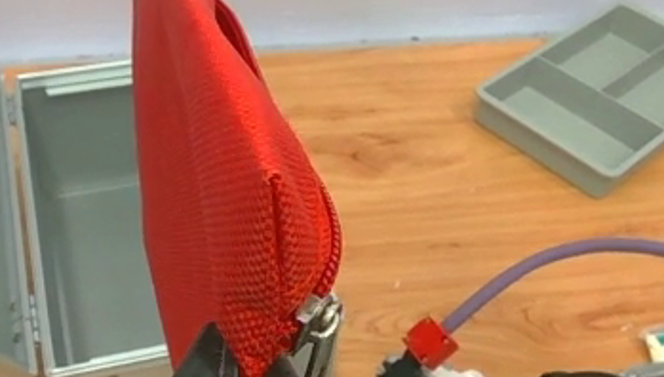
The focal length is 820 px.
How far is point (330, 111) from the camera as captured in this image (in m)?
0.75

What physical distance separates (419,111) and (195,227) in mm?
637

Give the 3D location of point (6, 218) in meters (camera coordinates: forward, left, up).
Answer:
(0.466, 0.191, -0.017)

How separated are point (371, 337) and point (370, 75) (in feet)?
1.00

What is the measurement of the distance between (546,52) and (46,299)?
0.54 m

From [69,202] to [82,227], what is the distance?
29mm

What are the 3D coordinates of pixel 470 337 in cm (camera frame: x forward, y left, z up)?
(58.4, -9.6, -10.5)

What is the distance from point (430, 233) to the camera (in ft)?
2.15

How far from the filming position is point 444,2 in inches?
33.25

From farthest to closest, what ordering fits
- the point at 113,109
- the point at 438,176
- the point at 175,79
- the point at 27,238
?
the point at 438,176 > the point at 113,109 > the point at 27,238 > the point at 175,79

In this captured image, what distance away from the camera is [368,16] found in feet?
2.75

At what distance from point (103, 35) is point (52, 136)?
0.22 meters

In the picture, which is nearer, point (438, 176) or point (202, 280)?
point (202, 280)

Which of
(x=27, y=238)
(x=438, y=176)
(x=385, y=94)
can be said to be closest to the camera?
(x=27, y=238)

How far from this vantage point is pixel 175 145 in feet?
0.49

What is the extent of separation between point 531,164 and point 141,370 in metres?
0.42

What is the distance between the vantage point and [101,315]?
559 millimetres

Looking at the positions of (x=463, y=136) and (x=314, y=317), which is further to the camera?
(x=463, y=136)

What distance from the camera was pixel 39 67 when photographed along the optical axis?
30.76 inches

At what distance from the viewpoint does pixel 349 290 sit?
0.60 m

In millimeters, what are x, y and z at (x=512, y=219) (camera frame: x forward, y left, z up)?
(673, -142, -26)

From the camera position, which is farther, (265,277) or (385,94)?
(385,94)

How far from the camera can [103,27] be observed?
78.4 cm
